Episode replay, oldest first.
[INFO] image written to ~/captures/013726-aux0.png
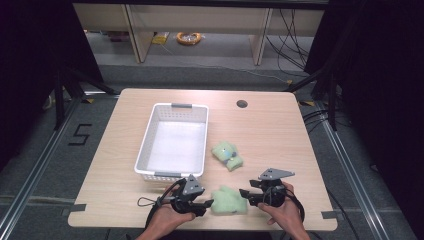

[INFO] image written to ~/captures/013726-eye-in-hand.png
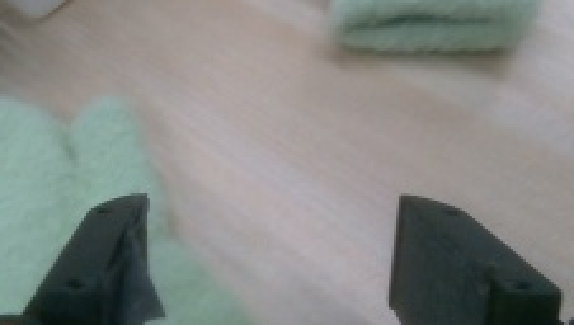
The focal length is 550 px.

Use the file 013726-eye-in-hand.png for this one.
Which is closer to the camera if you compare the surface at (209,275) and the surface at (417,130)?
surface at (209,275)
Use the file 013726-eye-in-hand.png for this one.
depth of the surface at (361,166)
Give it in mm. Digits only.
155
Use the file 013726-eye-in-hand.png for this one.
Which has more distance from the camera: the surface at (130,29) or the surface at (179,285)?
surface at (130,29)
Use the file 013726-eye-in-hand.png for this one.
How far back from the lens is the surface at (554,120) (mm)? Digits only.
159
